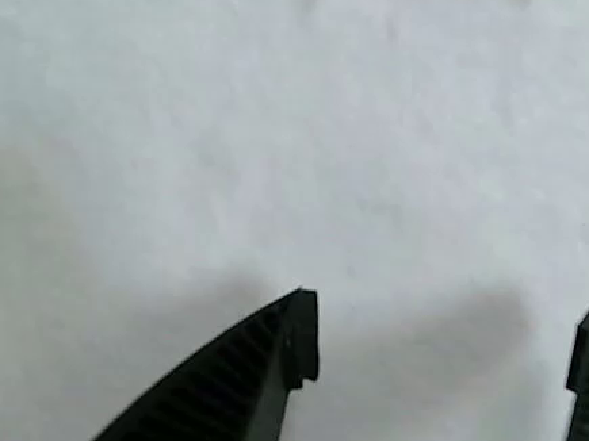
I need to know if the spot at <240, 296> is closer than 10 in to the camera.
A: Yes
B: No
A
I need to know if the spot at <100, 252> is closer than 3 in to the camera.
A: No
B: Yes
A
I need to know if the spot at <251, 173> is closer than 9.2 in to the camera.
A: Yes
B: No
A
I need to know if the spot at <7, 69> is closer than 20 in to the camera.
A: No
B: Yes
B
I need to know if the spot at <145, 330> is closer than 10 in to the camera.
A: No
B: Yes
B
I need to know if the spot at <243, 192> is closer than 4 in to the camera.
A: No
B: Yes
A
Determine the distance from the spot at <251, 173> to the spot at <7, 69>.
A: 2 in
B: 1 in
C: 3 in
C
